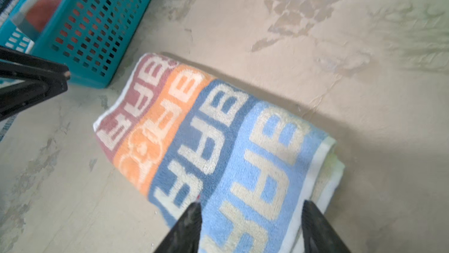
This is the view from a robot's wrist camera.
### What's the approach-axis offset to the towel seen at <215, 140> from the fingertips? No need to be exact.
Around 8 cm.

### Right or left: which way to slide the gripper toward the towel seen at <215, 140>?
Left.

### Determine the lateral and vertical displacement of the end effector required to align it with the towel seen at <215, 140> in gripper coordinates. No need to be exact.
3 cm to the left and 2 cm down.

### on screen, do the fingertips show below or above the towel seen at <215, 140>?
Below.

